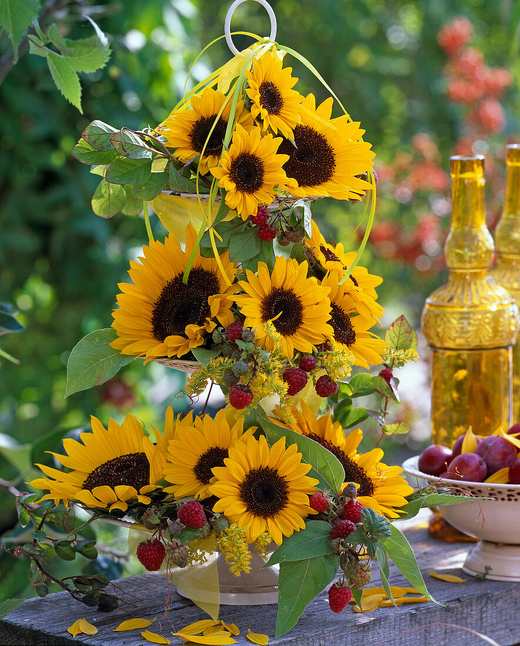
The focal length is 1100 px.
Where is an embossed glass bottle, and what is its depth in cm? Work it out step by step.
Pixel: (468, 320)
Endpoints: (468, 157), (473, 431)
Apparent span = √((473 - 468)² + (431 - 157)²) = 274 px
Actual span ≈ 27.9 cm
Depth = focal length · actual span / apparent span = 1100 · 27.9 / 274 = 112.0 cm
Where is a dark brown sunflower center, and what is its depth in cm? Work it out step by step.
Pixel: (183, 303)
Endpoints: (154, 336), (212, 272)
Apparent span = √((212 - 154)² + (336 - 272)²) = 86 px
Actual span ≈ 6.9 cm
Depth = focal length · actual span / apparent span = 1100 · 6.9 / 86 = 88.3 cm
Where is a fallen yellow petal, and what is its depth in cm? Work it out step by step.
Pixel: (134, 624)
Endpoints: (112, 628), (154, 620)
Apparent span = √((154 - 112)² + (628 - 620)²) = 43 px
Actual span ≈ 3.4 cm
Depth = focal length · actual span / apparent span = 1100 · 3.4 / 43 = 87.0 cm
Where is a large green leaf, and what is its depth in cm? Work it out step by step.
Pixel: (301, 587)
Endpoints: (275, 635), (328, 554)
Apparent span = √((328 - 275)² + (635 - 554)²) = 97 px
Actual span ≈ 7.3 cm
Depth = focal length · actual span / apparent span = 1100 · 7.3 / 97 = 82.8 cm
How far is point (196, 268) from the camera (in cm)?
88.5
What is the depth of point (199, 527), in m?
0.831
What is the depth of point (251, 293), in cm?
84.3
